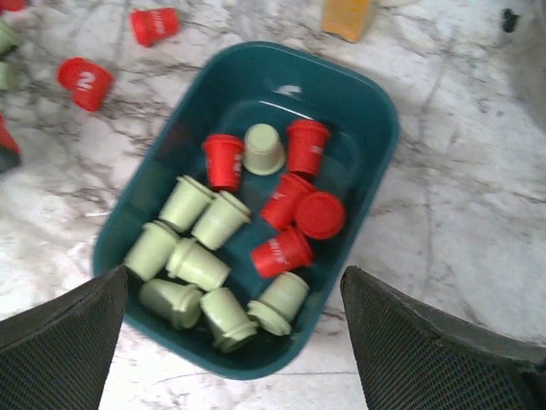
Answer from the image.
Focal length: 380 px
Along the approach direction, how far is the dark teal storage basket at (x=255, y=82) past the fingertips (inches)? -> 9.5 inches
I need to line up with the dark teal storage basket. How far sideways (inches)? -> right 0.8 inches
